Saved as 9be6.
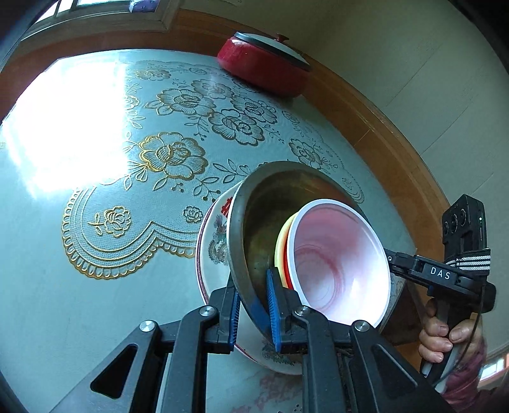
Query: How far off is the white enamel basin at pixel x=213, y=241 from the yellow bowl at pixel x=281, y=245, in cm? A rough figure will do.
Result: Close to 5 centimeters.
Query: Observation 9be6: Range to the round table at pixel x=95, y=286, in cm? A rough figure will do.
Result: The camera is 12 centimeters from the round table at pixel x=95, y=286.
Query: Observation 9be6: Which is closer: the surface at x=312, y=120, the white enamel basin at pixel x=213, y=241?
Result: The white enamel basin at pixel x=213, y=241 is closest.
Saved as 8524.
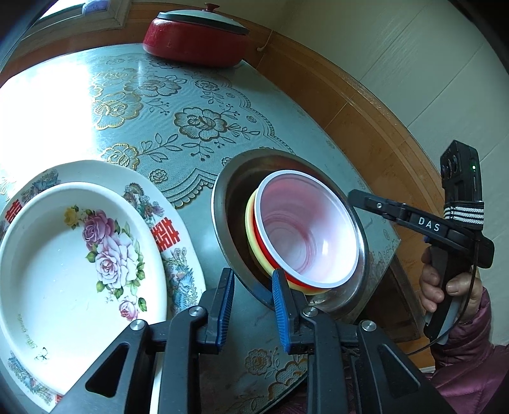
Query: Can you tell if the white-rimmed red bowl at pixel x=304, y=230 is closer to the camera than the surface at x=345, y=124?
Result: Yes.
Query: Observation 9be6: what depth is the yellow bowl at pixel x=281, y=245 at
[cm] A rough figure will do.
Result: Somewhere near 13 centimeters.
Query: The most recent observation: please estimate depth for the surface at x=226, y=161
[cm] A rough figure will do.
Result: 25 centimeters or so.
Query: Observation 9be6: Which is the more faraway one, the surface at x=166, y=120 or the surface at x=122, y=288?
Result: Farther: the surface at x=166, y=120
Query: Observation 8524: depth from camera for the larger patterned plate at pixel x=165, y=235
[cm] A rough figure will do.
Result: The depth is 12 centimeters.
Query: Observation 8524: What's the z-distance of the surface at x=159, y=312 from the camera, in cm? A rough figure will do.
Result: I'd say 10 centimeters.
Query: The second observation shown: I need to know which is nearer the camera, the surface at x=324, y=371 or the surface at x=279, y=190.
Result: Going with the surface at x=324, y=371.
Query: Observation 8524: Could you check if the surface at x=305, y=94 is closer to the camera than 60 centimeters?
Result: No.
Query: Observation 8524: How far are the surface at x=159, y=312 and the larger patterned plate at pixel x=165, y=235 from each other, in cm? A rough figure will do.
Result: It comes to 5 centimeters.
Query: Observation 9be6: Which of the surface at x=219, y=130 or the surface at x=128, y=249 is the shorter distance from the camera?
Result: The surface at x=128, y=249 is closer.
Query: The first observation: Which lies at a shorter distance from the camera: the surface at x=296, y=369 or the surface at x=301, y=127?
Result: the surface at x=296, y=369
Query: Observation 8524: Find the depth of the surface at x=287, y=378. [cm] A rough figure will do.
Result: It's about 14 centimeters away.
